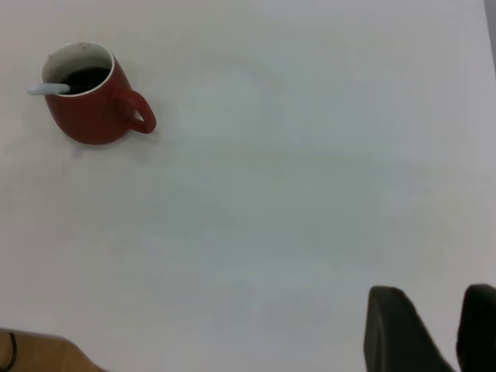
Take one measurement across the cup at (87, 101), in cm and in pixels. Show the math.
Actual size ~ 9.5 cm
Edges: (57, 123), (125, 75)
Size in the image = sqrt((125 - 57)**2 + (123 - 75)**2) = 83 px
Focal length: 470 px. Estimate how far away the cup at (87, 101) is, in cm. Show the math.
Depth = focal length * actual size / size in the image = 470 * 9.5 / 83 = 53.8 cm
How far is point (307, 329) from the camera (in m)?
0.47
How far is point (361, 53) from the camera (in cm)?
65.2
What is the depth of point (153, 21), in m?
0.68
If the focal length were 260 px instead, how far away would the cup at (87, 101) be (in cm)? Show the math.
Depth = focal length * actual size / size in the image = 260 * 9.5 / 83 = 29.8 cm
